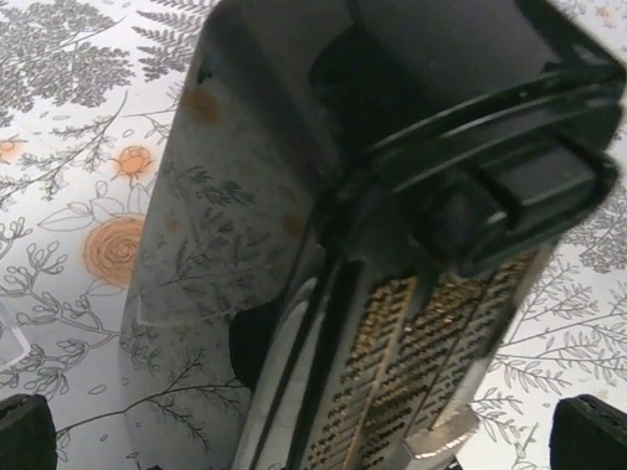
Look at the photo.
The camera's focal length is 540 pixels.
The spot at (532, 336) — depth (inches)? Roughly is fine.
About 10 in
If I'm looking through this camera, how far away is the spot at (93, 175) (inches)? Roughly is fine.
About 11 in
Which is further into the scene, the spot at (426, 368) or the spot at (569, 256)?
The spot at (569, 256)
For the spot at (273, 72) and the spot at (374, 373), which is farther from the camera?
The spot at (374, 373)
More than 6 in between the camera and the spot at (112, 103)? True or false?
True
